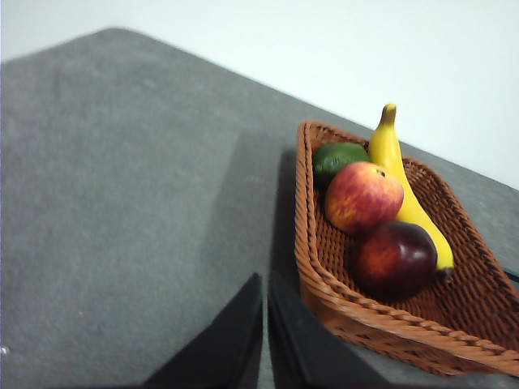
vector from the fingertips to the plum, camera axes (x forward, y right, z up), in inches?
Answer:
(6.2, 3.8, -0.7)
